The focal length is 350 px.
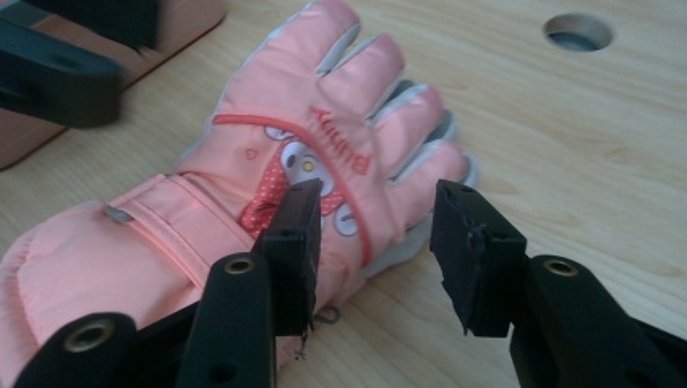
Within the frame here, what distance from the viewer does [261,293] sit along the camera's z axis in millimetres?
61

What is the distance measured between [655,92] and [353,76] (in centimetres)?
22.4

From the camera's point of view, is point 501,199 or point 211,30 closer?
point 501,199

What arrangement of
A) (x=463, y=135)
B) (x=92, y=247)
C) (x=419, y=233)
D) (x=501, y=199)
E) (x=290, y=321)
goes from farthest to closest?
(x=463, y=135), (x=501, y=199), (x=419, y=233), (x=92, y=247), (x=290, y=321)

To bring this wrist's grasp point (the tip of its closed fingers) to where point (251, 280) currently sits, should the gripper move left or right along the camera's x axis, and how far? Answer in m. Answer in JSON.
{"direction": "left", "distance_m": 0.026}

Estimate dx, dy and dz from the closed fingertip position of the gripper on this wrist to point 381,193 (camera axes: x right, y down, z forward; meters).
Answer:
(0.007, -0.007, 0.032)

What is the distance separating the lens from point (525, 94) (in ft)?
0.81

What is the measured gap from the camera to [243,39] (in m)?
0.32

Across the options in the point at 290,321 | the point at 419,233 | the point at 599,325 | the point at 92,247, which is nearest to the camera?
the point at 599,325

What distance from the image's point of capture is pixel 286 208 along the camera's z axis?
0.280 feet

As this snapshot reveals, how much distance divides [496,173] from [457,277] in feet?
0.50

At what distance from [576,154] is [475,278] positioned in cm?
19.0

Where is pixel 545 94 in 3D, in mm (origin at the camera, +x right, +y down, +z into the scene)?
(143, -70, 247)

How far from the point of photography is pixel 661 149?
214 mm

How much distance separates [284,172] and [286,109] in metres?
0.02

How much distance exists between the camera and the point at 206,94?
0.934 feet

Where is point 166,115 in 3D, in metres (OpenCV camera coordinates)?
(-0.140, -0.062, 0.277)

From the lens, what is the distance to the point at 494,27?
11.46 inches

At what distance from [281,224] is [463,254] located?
0.04m

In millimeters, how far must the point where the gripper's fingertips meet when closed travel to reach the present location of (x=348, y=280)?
40

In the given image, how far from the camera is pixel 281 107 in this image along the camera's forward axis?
0.13 metres

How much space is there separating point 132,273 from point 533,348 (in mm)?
115

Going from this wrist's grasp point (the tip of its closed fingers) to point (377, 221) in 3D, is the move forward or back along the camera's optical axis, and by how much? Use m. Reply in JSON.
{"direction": "forward", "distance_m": 0.027}

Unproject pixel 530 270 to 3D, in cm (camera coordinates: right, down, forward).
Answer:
(3.6, 1.5, 6.8)

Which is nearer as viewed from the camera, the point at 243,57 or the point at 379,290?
the point at 379,290

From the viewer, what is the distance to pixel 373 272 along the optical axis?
173 millimetres
